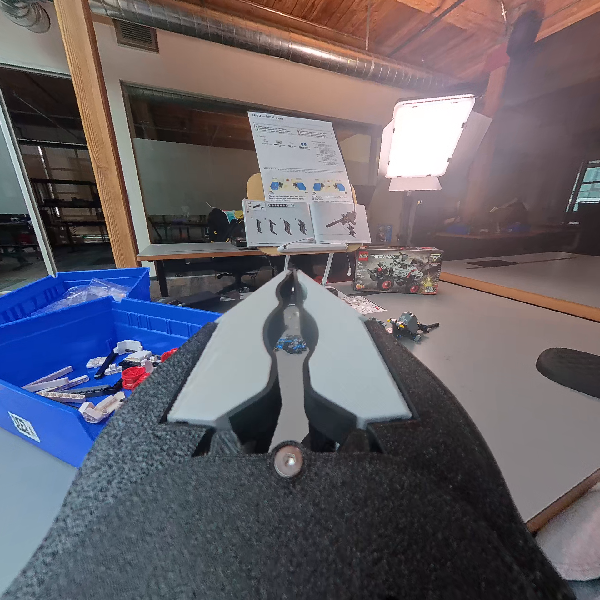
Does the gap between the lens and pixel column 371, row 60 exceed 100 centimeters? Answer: yes
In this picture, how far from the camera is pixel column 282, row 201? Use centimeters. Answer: Close to 71.0 centimeters.
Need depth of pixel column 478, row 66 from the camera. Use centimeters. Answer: Maybe 374.2 centimeters.
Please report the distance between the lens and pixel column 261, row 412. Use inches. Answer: It's 2.7 inches away.
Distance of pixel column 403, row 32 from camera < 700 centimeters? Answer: yes
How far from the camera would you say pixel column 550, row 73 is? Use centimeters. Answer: The camera is 318.6 centimeters from pixel column 550, row 73.
